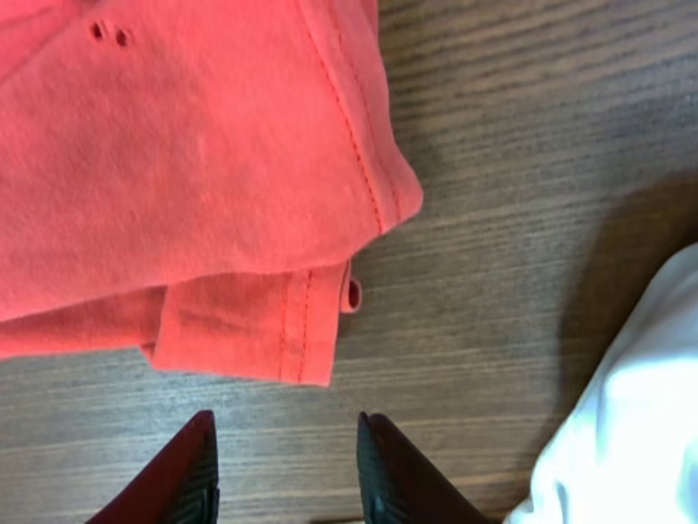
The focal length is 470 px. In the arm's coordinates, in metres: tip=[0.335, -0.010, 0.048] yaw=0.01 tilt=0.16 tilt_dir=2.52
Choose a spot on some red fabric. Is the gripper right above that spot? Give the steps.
Red fabric: pixel (125, 175)
Going straight down, the gripper lands at: (316, 343)
Gap right in the image ≈ -0.051 m
Gap up in the image ≈ 0.045 m
Image right, in the arm's axes = (cos(yaw), sin(yaw)) = (cos(0.01), sin(0.01)) = (1.000, 0.010)
Image up, in the arm's axes = (-sin(yaw), cos(yaw)) = (-0.010, 1.000)
Move = gap right · image right + gap up · image up = -0.051 · (1.000, 0.010) + 0.045 · (-0.010, 1.000) = (-0.051, 0.044) m
New position = tip + move = (0.335, -0.010) + (-0.051, 0.044) = (0.284, 0.034) m
Distance to move = √((-0.051)² + 0.044²) = 0.067 m
Lined up (within 0.02 m)? 0.067 ≥ 0.02, so no
